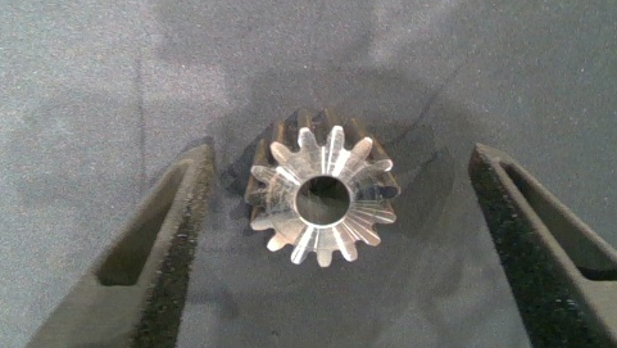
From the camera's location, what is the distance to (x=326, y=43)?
0.12 metres

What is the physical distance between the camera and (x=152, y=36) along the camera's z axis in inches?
4.73

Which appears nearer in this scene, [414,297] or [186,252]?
[186,252]

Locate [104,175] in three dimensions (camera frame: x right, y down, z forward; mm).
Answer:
(-67, 0, 135)

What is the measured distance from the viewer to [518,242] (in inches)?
3.77

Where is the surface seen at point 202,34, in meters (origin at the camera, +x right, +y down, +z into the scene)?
(-0.031, -0.041, 0.120)

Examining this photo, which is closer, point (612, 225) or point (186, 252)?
point (186, 252)

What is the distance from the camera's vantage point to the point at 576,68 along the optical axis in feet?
0.42

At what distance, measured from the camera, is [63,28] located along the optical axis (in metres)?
0.12

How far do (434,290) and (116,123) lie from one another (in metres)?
0.12

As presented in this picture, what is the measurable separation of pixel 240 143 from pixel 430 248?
3.01 inches

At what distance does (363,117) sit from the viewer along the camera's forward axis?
131 millimetres

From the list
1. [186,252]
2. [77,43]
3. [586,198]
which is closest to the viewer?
[186,252]

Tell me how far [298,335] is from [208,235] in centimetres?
5.4

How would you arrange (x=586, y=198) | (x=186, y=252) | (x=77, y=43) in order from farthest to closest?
(x=586, y=198) → (x=77, y=43) → (x=186, y=252)

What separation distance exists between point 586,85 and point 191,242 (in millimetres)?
126

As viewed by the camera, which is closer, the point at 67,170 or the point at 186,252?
the point at 186,252

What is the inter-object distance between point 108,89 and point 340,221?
0.08 meters

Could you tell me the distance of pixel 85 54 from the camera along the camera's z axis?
4.77 inches

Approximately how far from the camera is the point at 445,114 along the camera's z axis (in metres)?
0.13

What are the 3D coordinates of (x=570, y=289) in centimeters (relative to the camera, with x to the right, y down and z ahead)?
(4.9, 2.2, 7.8)

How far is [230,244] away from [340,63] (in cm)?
7.2

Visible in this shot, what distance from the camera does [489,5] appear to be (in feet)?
0.40
